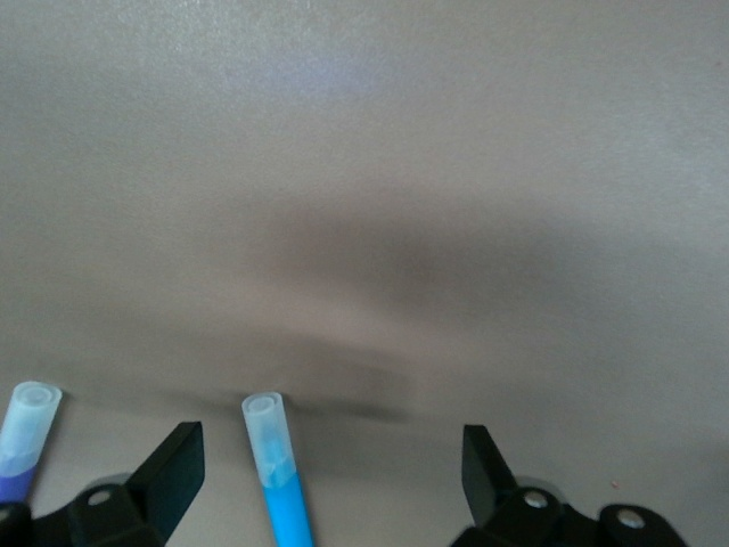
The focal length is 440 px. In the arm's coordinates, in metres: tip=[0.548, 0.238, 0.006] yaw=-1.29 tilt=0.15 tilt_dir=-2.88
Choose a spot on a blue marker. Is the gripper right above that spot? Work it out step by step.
Blue marker: at (264, 415)
Going straight down, the gripper lands at: (339, 415)
Offset right in the image ≈ -0.029 m
Offset up in the image ≈ 0.004 m
Image right, in the arm's axes = (cos(yaw), sin(yaw)) = (cos(-1.29), sin(-1.29)) = (0.277, -0.961)
Image up, in the arm's axes = (-sin(yaw), cos(yaw)) = (0.961, 0.277)
Move = offset right × image right + offset up × image up = -0.029 × (0.277, -0.961) + 0.004 × (0.961, 0.277) = (-0.004, 0.029) m
Target = tip + move = (0.548, 0.238) + (-0.004, 0.029) = (0.544, 0.267) m
Length of the move = √((-0.004)² + 0.029²) = 0.029 m
Lined up (within 0.02 m)? 0.029 ≥ 0.02, so no
